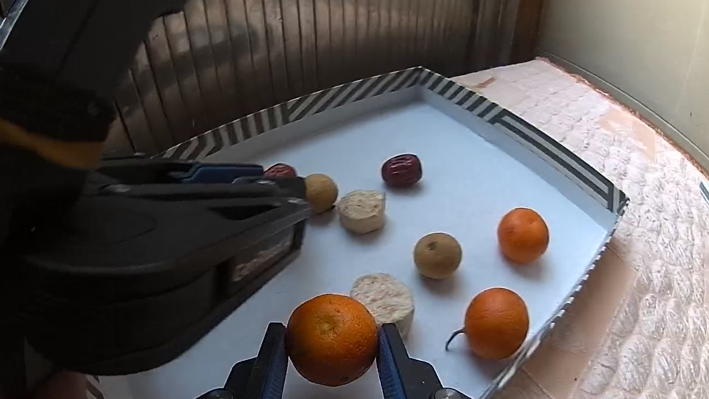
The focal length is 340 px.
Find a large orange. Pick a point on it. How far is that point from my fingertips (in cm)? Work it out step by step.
Where the fingertips would meet: pixel (327, 341), depth ≈ 12.9 cm
Large orange: pixel (330, 330), depth ≈ 10.8 cm
Forward = object depth − fingertip depth = 10.8 − 12.9 = -2.1 cm
Right of the fingertips ≈ 0.1 cm
Down from the fingertips ≈ -1.0 cm
Straight-line distance = √(forward² + right² + down²) = √((-2.1)² + 0.1² + (-1.0)²) = 2.3 cm
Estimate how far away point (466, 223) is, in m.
0.195
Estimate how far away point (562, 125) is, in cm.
29.0
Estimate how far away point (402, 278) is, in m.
0.173
